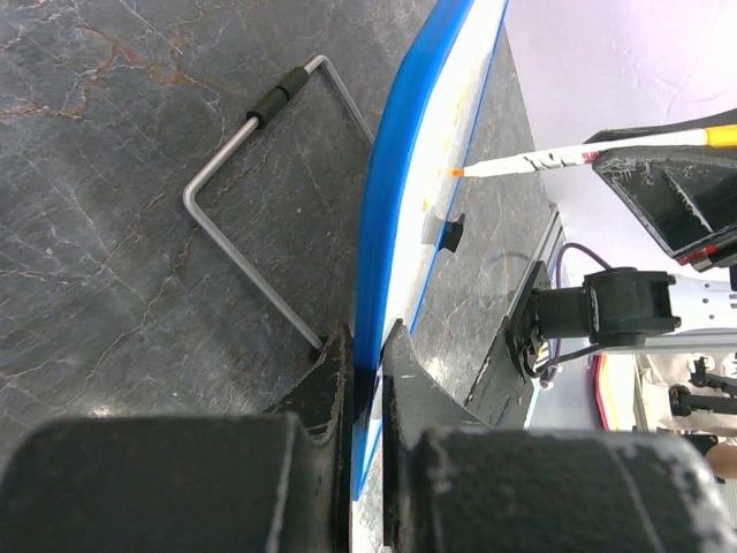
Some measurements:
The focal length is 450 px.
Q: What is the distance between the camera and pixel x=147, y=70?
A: 18.5 cm
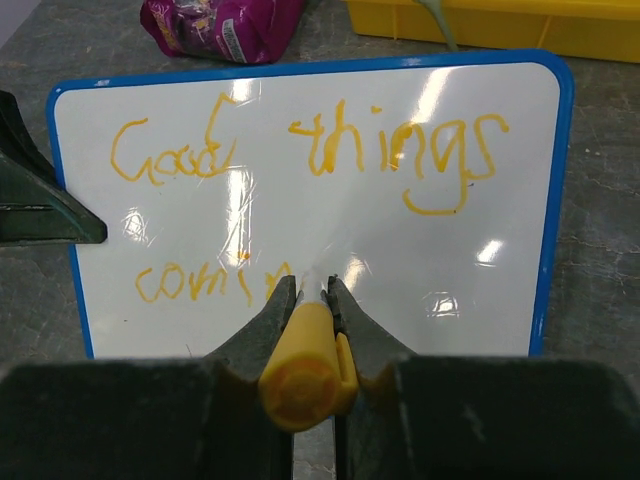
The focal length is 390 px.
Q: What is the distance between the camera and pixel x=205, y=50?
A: 39.9 cm
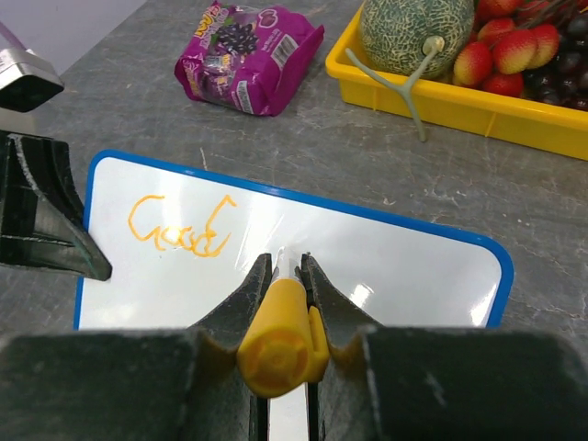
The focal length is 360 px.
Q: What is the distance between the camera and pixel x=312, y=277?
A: 11.7 cm
